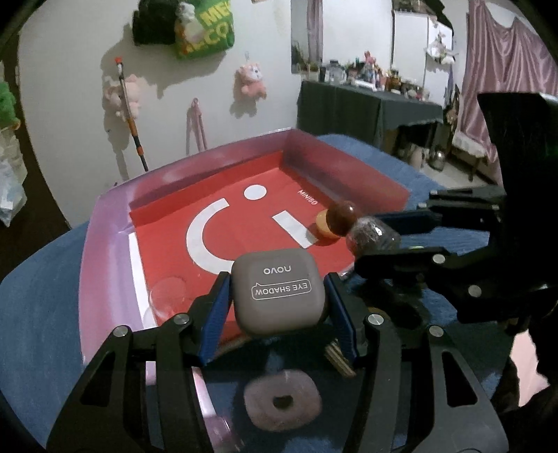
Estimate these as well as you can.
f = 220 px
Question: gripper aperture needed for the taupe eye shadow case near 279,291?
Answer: 1.8 inches

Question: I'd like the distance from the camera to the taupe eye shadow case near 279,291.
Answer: 4.0 inches

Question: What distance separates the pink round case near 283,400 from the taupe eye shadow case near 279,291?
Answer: 3.2 inches

